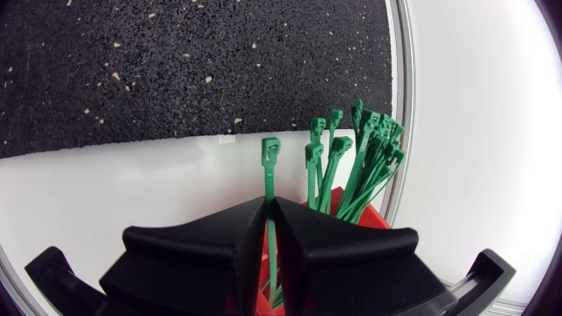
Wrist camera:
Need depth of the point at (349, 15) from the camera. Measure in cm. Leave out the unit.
20.7
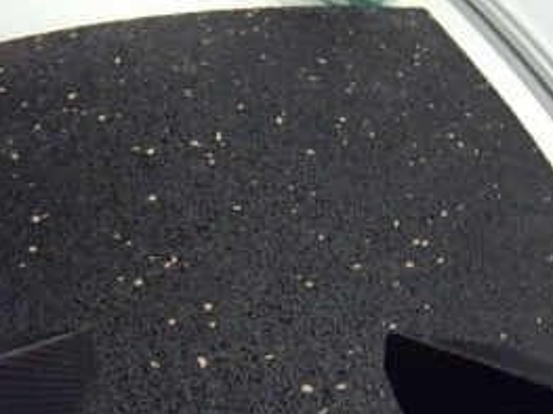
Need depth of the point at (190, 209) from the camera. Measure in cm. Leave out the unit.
30.0
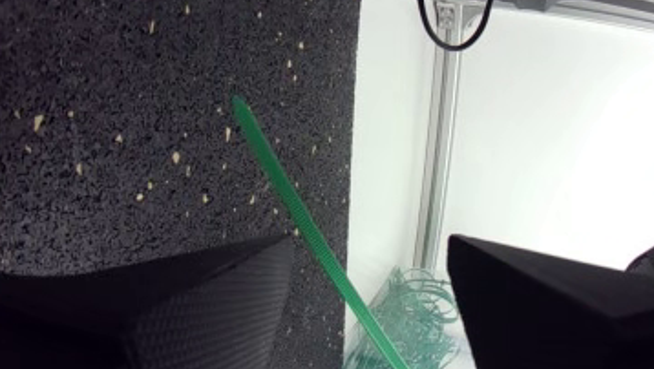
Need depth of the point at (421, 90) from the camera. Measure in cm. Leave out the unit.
60.3
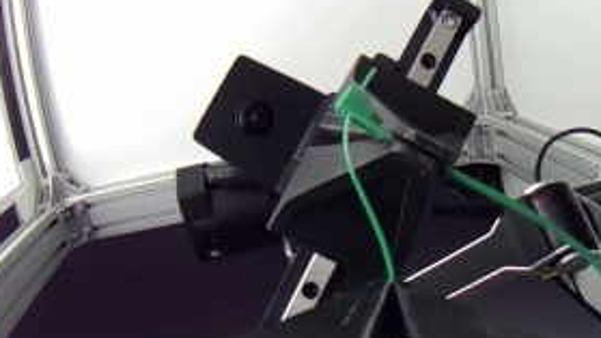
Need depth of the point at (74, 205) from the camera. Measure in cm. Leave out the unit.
73.7
